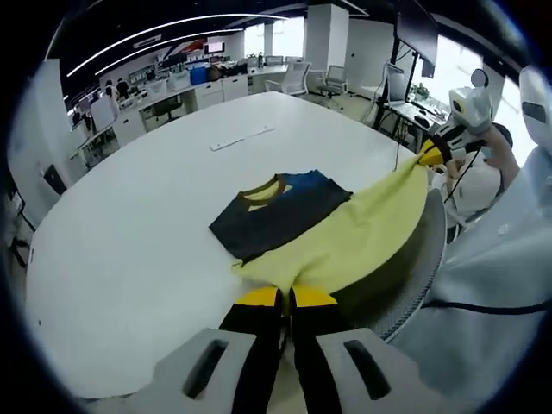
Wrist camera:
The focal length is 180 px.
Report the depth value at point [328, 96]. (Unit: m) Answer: 3.2 m.
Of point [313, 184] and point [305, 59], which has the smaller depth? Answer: Point [313, 184].
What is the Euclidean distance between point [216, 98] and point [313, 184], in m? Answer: 2.3 m.
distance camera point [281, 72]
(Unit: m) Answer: 2.4 m.
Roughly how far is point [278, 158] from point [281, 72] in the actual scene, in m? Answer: 2.8 m.
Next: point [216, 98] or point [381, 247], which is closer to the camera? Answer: Point [381, 247].
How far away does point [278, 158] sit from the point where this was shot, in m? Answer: 0.6 m.
